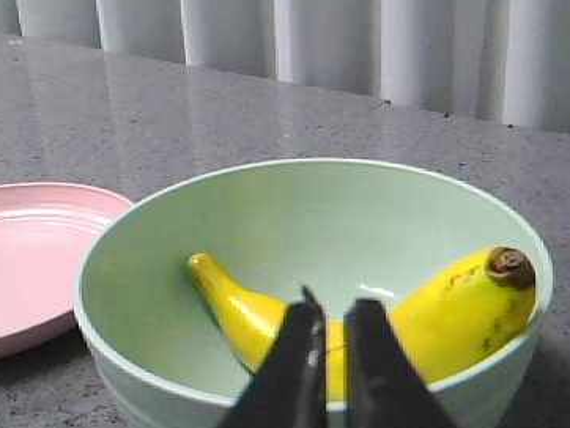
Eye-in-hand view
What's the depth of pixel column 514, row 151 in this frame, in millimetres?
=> 652 millimetres
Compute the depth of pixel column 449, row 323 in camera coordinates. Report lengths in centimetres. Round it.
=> 27 centimetres
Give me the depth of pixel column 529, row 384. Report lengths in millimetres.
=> 391 millimetres
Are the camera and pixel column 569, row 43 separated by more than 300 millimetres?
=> yes
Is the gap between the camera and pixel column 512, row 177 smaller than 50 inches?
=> yes
